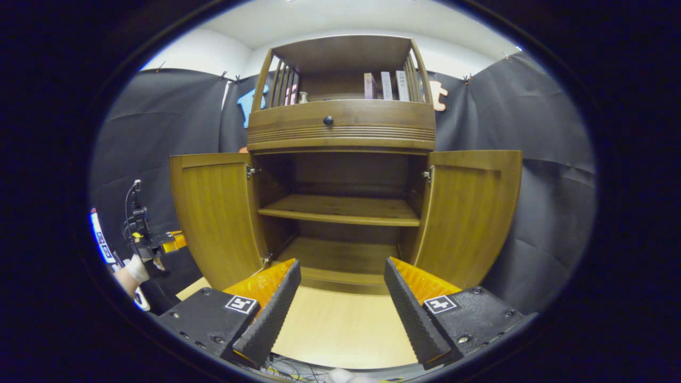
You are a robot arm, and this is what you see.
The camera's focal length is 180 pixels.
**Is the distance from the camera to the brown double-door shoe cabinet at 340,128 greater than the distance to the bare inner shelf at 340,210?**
No

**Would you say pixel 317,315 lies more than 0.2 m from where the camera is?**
Yes

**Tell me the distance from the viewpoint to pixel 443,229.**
0.311 m

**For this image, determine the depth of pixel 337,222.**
0.489 m

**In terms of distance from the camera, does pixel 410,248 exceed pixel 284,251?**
No

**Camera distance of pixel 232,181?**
0.404 m

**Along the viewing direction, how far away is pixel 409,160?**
0.681 m

